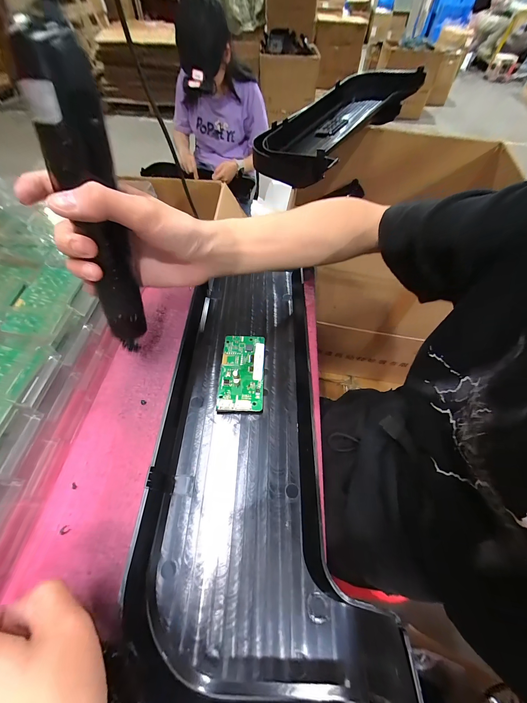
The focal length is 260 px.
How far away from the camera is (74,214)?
0.536ft

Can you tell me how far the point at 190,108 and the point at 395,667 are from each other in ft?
5.627

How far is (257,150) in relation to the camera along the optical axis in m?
0.564

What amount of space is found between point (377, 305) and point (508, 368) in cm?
39.2

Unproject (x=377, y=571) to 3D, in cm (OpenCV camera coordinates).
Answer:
(15.7, 30.2, 36.0)

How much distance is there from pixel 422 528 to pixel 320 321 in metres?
0.475

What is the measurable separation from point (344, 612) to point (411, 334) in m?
0.622

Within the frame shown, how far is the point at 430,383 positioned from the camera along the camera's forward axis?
0.350 m

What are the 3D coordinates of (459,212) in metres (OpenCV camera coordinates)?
(0.190, -0.135, 0.254)

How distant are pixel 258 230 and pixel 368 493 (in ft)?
1.342

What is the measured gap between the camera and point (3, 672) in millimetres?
113

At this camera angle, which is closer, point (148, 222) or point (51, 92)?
point (51, 92)

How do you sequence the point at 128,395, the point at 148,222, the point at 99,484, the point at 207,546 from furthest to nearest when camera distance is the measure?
the point at 128,395
the point at 99,484
the point at 207,546
the point at 148,222

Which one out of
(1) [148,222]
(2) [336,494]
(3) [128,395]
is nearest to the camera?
(1) [148,222]

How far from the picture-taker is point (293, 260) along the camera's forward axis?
292 mm

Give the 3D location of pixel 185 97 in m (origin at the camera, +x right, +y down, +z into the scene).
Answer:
(-0.346, -1.123, 1.156)

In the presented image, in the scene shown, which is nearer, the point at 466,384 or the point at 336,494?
the point at 466,384

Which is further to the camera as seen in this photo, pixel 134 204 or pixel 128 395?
pixel 128 395

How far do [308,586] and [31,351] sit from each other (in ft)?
1.072

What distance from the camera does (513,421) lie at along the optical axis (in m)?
0.225

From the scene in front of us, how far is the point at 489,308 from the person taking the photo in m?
0.260

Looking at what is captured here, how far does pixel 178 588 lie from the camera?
20.0 cm

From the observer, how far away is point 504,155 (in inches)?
26.42
